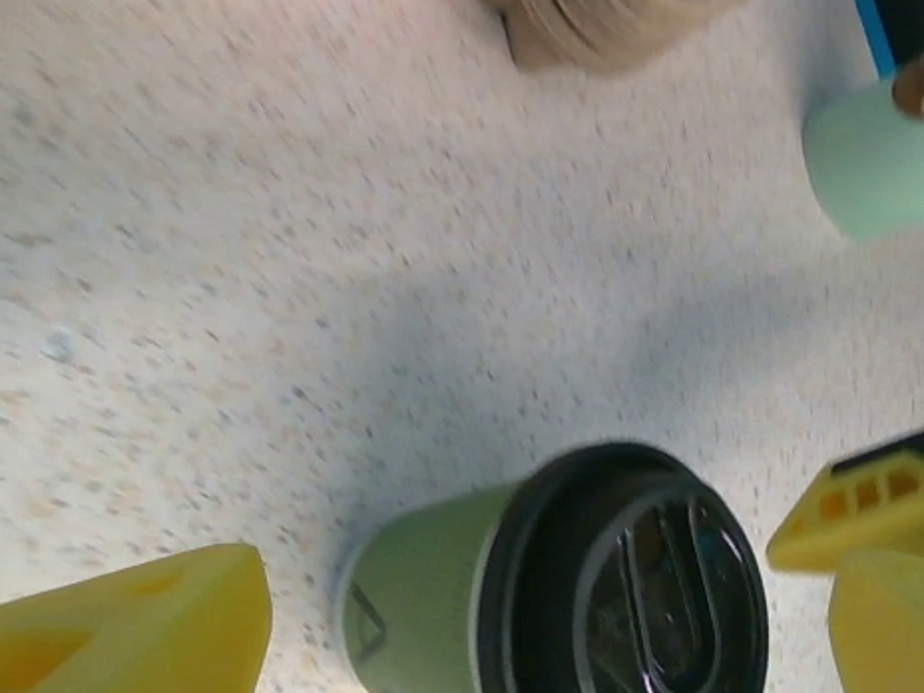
[request] Would turning the camera left reduce the error in centring the black lid?
[reply] no
[request] Splitting the photo down the middle, which half would be wrong to throw away if the black lid is needed, right or left?
[reply] right
